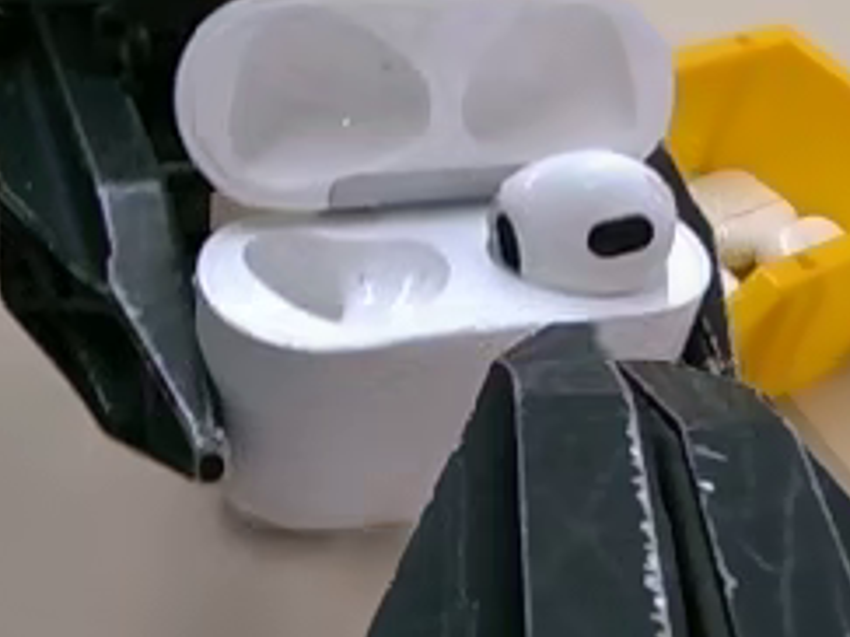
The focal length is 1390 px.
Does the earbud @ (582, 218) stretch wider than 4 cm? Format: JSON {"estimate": false}
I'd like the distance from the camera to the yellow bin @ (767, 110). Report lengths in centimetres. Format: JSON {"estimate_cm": 55.2}
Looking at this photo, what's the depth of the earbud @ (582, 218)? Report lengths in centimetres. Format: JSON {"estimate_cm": 13.9}
